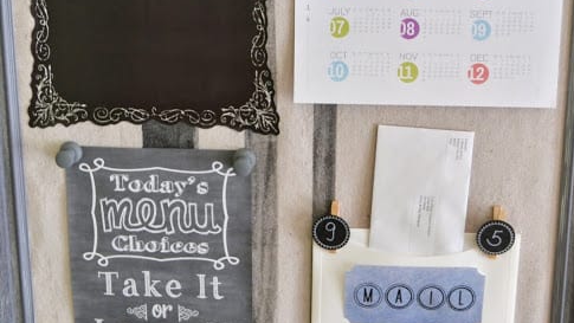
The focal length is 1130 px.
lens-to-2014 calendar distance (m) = 1.21
